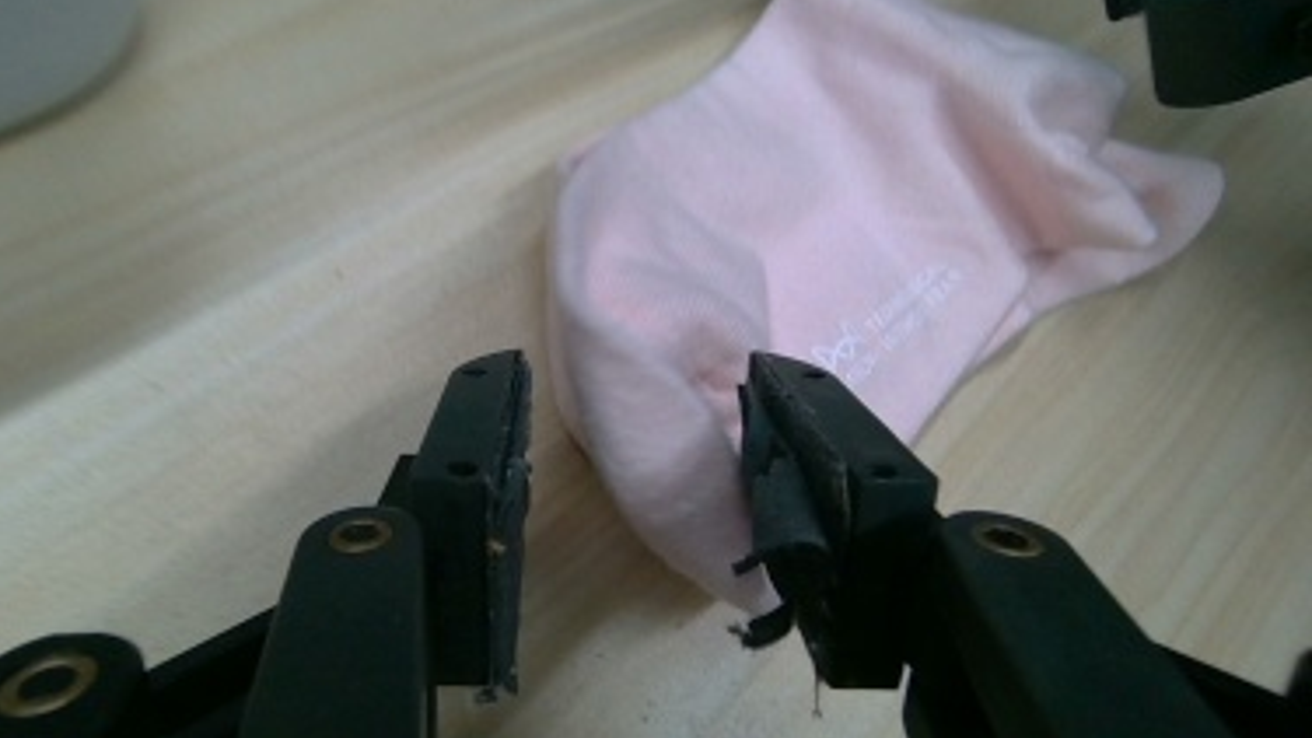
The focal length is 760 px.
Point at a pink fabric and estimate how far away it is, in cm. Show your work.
Position in the image: (883, 194)
Endpoints: (697, 87), (954, 382)
Size in the image = sqrt((954 - 697)^2 + (382 - 87)^2) = 391 px
Actual size: about 8.0 cm
Distance from the camera = focal length * actual size / size in the image = 760 * 8.0 / 391 = 15.5 cm
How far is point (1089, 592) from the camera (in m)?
0.062
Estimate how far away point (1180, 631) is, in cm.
14.8
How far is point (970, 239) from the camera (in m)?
0.164
